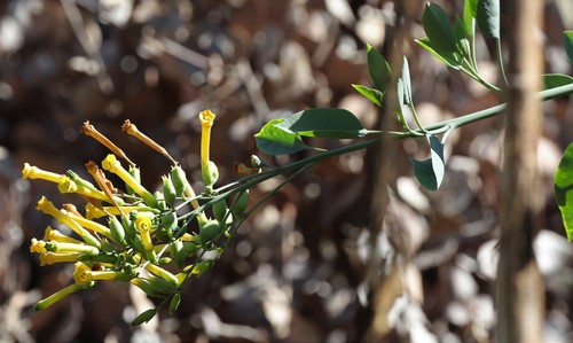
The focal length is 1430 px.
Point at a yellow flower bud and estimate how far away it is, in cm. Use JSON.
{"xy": [59, 257], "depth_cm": 69.5}
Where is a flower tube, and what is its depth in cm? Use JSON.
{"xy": [205, 148], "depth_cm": 72.8}
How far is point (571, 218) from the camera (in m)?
0.768
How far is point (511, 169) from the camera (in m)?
0.497
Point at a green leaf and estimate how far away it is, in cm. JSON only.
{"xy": [323, 124], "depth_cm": 72.3}
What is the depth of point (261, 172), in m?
0.709
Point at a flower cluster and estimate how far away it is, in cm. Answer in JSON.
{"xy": [136, 223], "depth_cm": 67.4}
